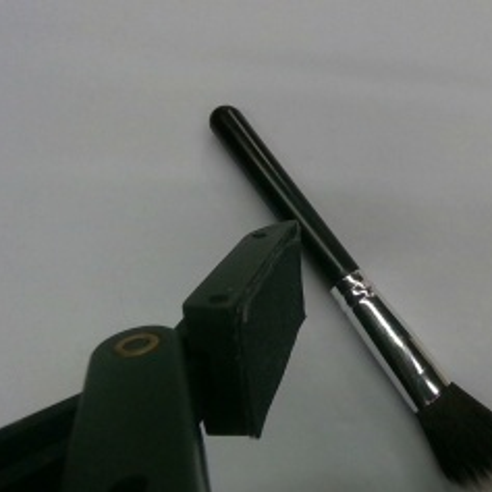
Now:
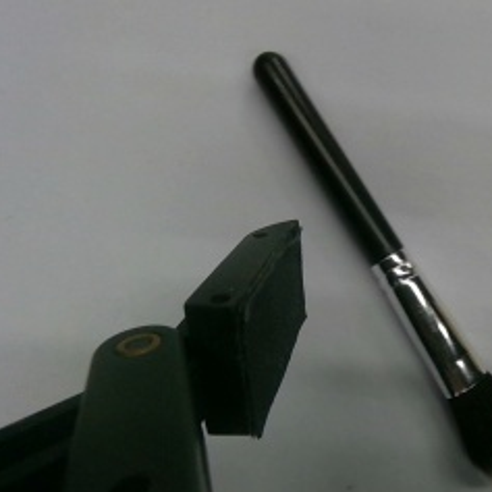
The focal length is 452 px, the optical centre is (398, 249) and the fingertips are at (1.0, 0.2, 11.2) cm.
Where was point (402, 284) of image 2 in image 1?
[360, 304]
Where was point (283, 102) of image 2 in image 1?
[239, 149]
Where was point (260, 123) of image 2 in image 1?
[219, 173]
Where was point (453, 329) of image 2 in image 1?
[415, 343]
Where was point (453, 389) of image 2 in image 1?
[419, 401]
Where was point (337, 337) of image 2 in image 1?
[302, 364]
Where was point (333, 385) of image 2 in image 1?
[301, 410]
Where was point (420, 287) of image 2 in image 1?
[378, 305]
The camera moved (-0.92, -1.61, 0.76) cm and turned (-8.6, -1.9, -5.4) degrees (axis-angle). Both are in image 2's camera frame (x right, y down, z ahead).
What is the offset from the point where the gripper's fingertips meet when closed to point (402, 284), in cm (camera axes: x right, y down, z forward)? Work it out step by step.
In image 1: (360, 304)
Lens distortion: small
Corrected for the turn = (360, 304) rotated by (8.6, 1.9, 5.4) degrees = (373, 233)
Disparity in y = 233 - 284 = -51 px
Pixels from centre = 233 - 249 = -16 px
Depth = (focal length * move down - pixels from centre * move ahead) / disparity = (452 * (-1.61) - (-16) * 0.76) / (-51) = (-727.72 - (-12.16)) / (-51) = -715.56 / (-51) = 14.0 cm
Right of the camera = (x - centre x) * depth / focal length = (402 - 398) * 14.0 / 452 = 0.1 cm
Down from the camera = (y - centre y) * depth / focal length = (284 - 249) * 14.0 / 452 = 1.1 cm
Offset = (right, down, depth) - fingertips = (0.1, 1.1, 14.0) - (1.0, 0.2, 11.2) = (-0.9, 0.9, 2.8) cm
Between the fingers? no
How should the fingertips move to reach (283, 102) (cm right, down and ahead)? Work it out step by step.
In image 1: (239, 149)
Lens distortion: small
Corrected for the turn = (239, 149) rotated by (8.6, 1.9, 5.4) degrees = (262, 62)
Disparity in y = 62 - 102 = -40 px
Pixels from centre = 62 - 249 = -187 px
Depth = (focal length * move down - pixels from centre * move ahead) / disparity = (452 * (-1.61) - (-187) * 0.76) / (-40) = (-727.72 - (-142.12)) / (-40) = -585.6 / (-40) = 14.6 cm
Right of the camera = (x - centre x) * depth / focal length = (283 - 398) * 14.6 / 452 = -3.7 cm
Down from the camera = (y - centre y) * depth / focal length = (102 - 249) * 14.6 / 452 = -4.7 cm
Offset = (right, down, depth) - fingertips = (-3.7, -4.7, 14.6) - (1.0, 0.2, 11.2) = (-4.7, -4.9, 3.4) cm
Between the fingers? no
